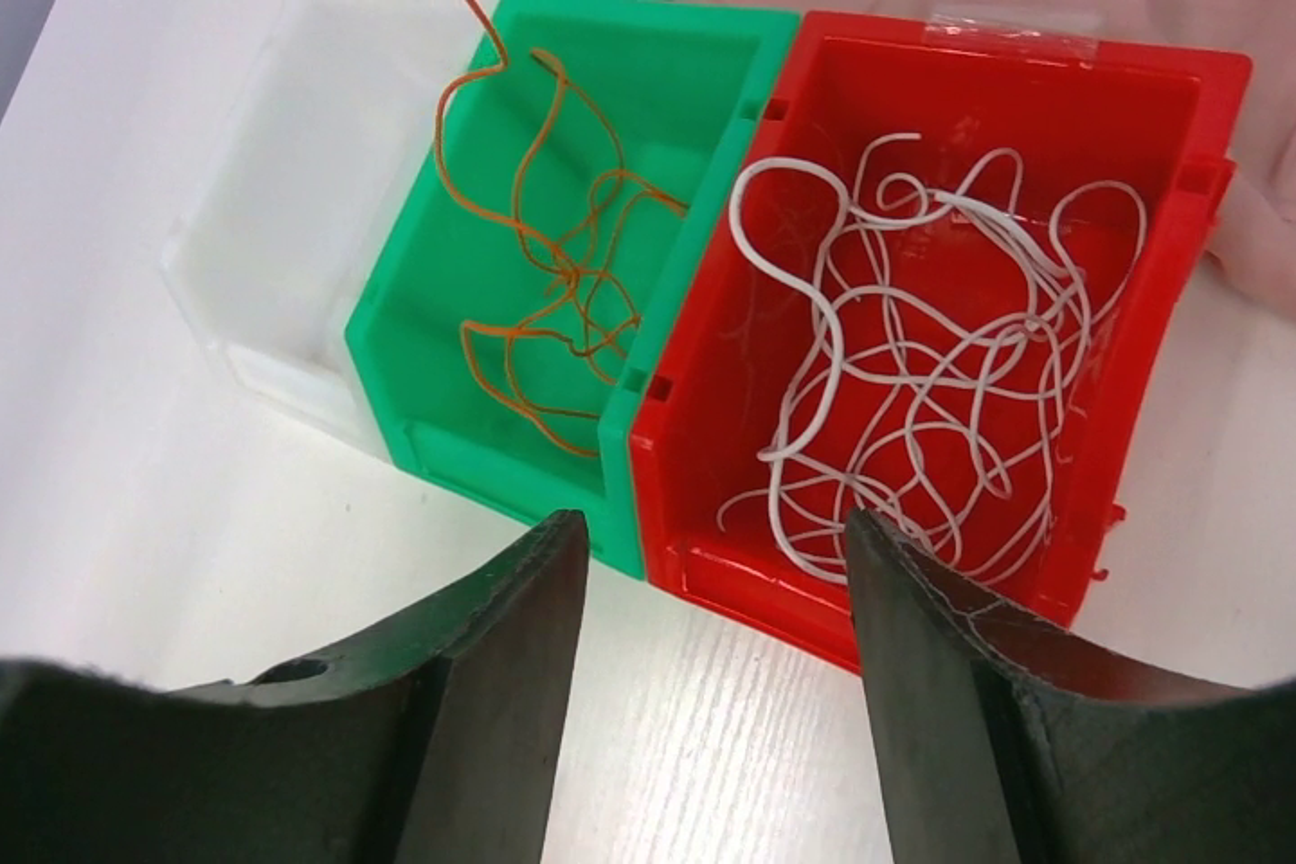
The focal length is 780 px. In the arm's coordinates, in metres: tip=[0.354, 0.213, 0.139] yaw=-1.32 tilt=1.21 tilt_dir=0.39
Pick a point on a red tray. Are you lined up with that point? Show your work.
Red tray: pixel (1124, 112)
Where the gripper would land if it went straight down: (816, 572)
Gap right in the picture: about 0.095 m
Gap up in the picture: about 0.115 m
Picture right, in the arm's axes = (cos(yaw), sin(yaw)) = (cos(-1.32), sin(-1.32)) = (0.248, -0.969)
Picture up, in the arm's axes = (-sin(yaw), cos(yaw)) = (0.969, 0.248)
Move = gap right * picture right + gap up * picture up = 0.095 * (0.248, -0.969) + 0.115 * (0.969, 0.248) = (0.135, -0.064) m
New position = tip + move = (0.354, 0.213) + (0.135, -0.064) = (0.489, 0.149) m
Distance to move = sqrt(0.135^2 + (-0.064)^2) = 0.149 m
Lined up (within 0.02 m)? 0.149 >= 0.02, so no
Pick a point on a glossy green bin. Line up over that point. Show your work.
Glossy green bin: pixel (674, 63)
Where the gripper would land if it went straight down: (816, 572)
Gap right in the picture: about -0.038 m
Gap up in the picture: about 0.175 m
Picture right, in the arm's axes = (cos(yaw), sin(yaw)) = (cos(-1.32), sin(-1.32)) = (0.248, -0.969)
Picture up, in the arm's axes = (-sin(yaw), cos(yaw)) = (0.969, 0.248)
Move = gap right * picture right + gap up * picture up = -0.038 * (0.248, -0.969) + 0.175 * (0.969, 0.248) = (0.160, 0.080) m
New position = tip + move = (0.354, 0.213) + (0.160, 0.080) = (0.514, 0.293) m
Distance to move = sqrt(0.160^2 + 0.080^2) = 0.179 m
Already lined up (within 0.02 m)? 0.179 >= 0.02, so no
